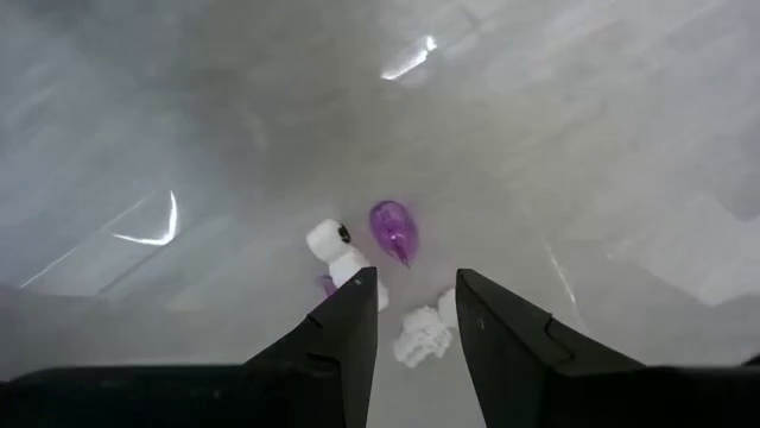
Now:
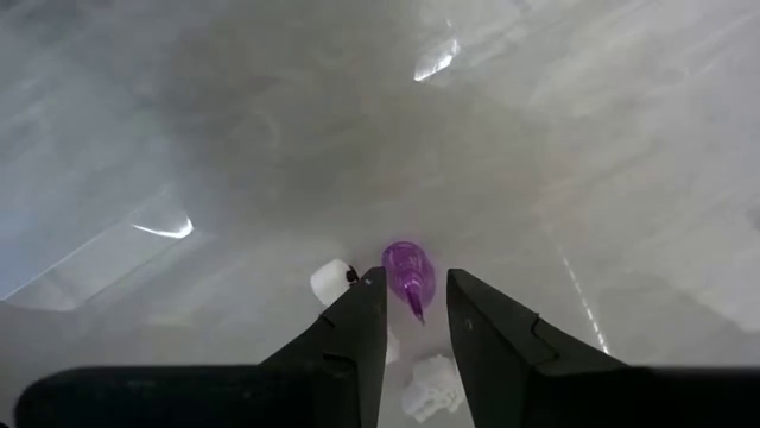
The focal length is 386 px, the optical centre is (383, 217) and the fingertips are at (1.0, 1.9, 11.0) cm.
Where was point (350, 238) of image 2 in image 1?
[340, 199]
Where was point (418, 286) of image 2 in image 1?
[402, 238]
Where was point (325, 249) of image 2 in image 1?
[317, 212]
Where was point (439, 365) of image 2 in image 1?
[427, 315]
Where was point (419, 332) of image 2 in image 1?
[406, 280]
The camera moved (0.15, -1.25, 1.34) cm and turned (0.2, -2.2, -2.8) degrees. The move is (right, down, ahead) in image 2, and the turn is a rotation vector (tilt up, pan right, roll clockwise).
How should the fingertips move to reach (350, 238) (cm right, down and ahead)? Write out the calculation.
Match in image 1: (340, 199)
Lens distortion: small
Corrected for the turn = (340, 199) rotated by (-0.2, 2.2, 2.8) degrees = (356, 199)
Shift in y = 199 − 238 = -39 px
Pixels from centre = 199 − 217 = -18 px
Depth = (focal length × move down − pixels from centre × move ahead) / shift = (386 × (-1.25) − (-18) × 1.34) / (-39) = (-482.5 − (-24.12)) / (-39) = -458.38 / (-39) = 11.8 cm
Right of the camera = (x − centre x) × depth / focal length = (350 − 383) × 11.8 / 386 = -1.0 cm
Down from the camera = (y − centre y) × depth / focal length = (238 − 217) × 11.8 / 386 = 0.6 cm
From the fingertips = (right, down, depth) − fingertips = (-1.0, 0.6, 11.8) − (1.0, 1.9, 11.0) = (-2.0, -1.3, 0.8) cm
Would closing now pinch that exact spot? maybe
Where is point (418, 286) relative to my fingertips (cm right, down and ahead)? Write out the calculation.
Match in image 1: (402, 238)
Lens distortion: small
Corrected for the turn = (402, 238) rotated by (-0.2, 2.2, 2.8) degrees = (416, 241)
Shift in y = 241 − 286 = -45 px
Pixels from centre = 241 − 217 = 24 px
Depth = (focal length × move down − pixels from centre × move ahead) / shift = (386 × (-1.25) − 24 × 1.34) / (-45) = (-482.5 − 32.16) / (-45) = -514.66 / (-45) = 11.4 cm
Right of the camera = (x − centre x) × depth / focal length = (418 − 383) × 11.4 / 386 = 1.0 cm
Down from the camera = (y − centre y) × depth / focal length = (286 − 217) × 11.4 / 386 = 2.0 cm
From the fingertips = (right, down, depth) − fingertips = (1.0, 2.0, 11.4) − (1.0, 1.9, 11.0) = (0.0, 0.1, 0.4) cm
Would closing now pinch that exact spot? yes
